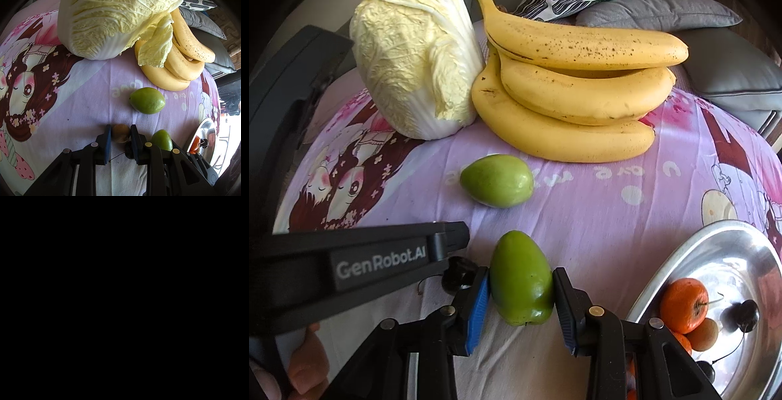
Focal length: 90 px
Operator: How far back from the lens is pixel (132, 113)? A rough figure will do.
Robot: 133 mm
Operator: How long would a straight line from the dark cherry at (127, 149) to the small brown round fruit at (120, 134) be? A rough figure will do.
Robot: 25 mm
Operator: Report the depth value at the small brown round fruit at (120, 134). A rough figure will do.
Robot: 108 mm
Operator: Report the point-to-point distance between pixel (78, 43) and pixel (119, 168). A rough figure will do.
Robot: 174 mm
Operator: How far from the camera would you say the dark cherry at (127, 149) is? A rough figure will do.
Robot: 111 mm
Operator: If I'm looking through this camera, how far away is pixel (135, 57)? A rough figure will do.
Robot: 147 mm
Operator: Quick one: pixel (61, 101) nearer the lens than pixel (78, 43)? Write 1 for yes and 0 for no.
Robot: 0
Operator: which one is more distant pixel (188, 144) or pixel (119, 168)
Robot: Pixel (188, 144)
